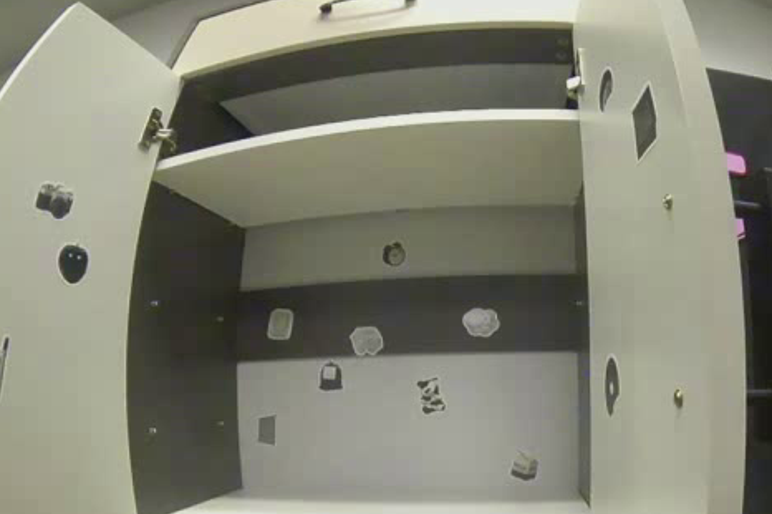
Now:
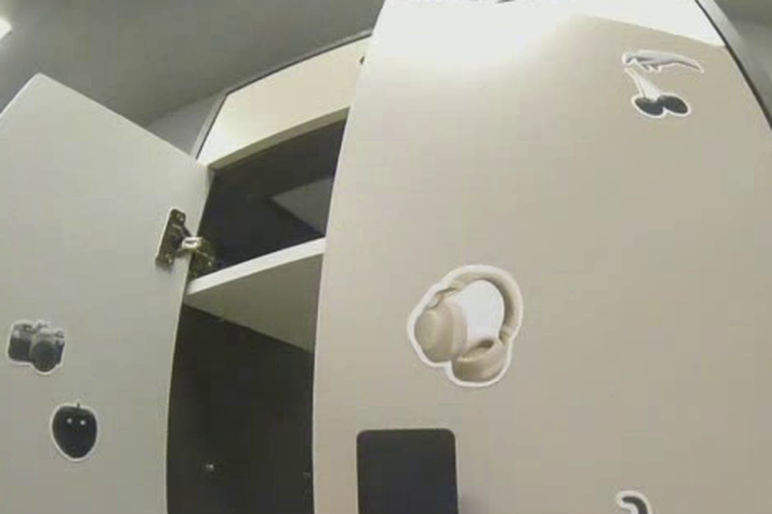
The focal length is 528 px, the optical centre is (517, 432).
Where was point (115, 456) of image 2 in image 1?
[96, 287]
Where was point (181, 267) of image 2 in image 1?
[154, 151]
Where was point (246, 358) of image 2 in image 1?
[185, 225]
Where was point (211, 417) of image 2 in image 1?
[159, 268]
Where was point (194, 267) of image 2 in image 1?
[163, 151]
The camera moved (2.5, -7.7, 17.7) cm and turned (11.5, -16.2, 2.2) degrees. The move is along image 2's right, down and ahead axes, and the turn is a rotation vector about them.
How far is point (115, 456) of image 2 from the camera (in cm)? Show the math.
Match in image 1: (96, 287)
Lens distortion: too large to triangulate
Estimated depth ≈ 32.6 cm
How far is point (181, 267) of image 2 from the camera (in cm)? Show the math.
Match in image 1: (154, 151)
Lens distortion: too large to triangulate
Estimated depth ≈ 39.0 cm
